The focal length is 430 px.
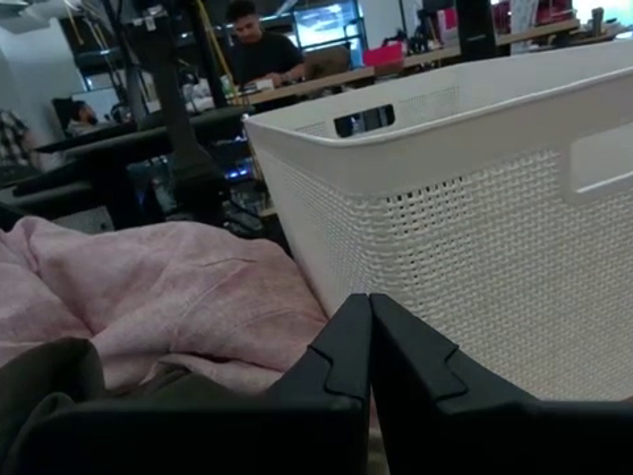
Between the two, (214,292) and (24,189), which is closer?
(214,292)

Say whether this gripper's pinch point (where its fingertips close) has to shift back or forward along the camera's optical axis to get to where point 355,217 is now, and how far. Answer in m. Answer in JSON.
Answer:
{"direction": "forward", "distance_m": 0.084}

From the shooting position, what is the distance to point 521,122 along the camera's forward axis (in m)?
0.177

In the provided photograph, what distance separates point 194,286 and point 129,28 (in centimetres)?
57.4

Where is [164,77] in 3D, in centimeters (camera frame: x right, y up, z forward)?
(-25.7, 27.1, 72.5)

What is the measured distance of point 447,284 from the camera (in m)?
0.194

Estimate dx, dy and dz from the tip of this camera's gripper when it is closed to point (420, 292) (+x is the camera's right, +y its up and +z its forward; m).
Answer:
(0.034, -0.006, 0.084)

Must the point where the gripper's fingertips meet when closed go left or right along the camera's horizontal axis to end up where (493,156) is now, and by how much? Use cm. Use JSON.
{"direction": "right", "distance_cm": 6.2}

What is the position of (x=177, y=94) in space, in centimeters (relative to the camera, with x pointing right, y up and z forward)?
(-23.6, 24.3, 72.8)

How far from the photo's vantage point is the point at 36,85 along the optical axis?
12.973ft

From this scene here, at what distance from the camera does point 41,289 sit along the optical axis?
409mm

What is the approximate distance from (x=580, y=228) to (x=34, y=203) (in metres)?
1.078

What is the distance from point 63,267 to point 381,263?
0.354 metres

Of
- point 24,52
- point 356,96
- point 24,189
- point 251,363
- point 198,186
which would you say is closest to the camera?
point 251,363

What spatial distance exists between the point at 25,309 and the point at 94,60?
14.422 ft

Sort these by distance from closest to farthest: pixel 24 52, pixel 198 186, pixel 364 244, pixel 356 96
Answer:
pixel 364 244
pixel 356 96
pixel 198 186
pixel 24 52

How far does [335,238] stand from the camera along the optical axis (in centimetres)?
25.3

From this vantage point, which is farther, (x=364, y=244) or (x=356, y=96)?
(x=356, y=96)

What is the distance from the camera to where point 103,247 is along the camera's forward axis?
0.411 m

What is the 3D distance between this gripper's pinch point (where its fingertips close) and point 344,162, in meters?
0.086

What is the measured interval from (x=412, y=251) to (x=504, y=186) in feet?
0.164

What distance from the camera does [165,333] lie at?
341 mm

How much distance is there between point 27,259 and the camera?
0.416m

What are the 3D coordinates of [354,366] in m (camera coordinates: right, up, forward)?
(0.006, -0.021, 0.068)

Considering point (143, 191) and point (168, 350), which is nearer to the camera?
point (168, 350)

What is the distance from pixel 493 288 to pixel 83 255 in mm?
374

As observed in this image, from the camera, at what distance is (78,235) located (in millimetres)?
438
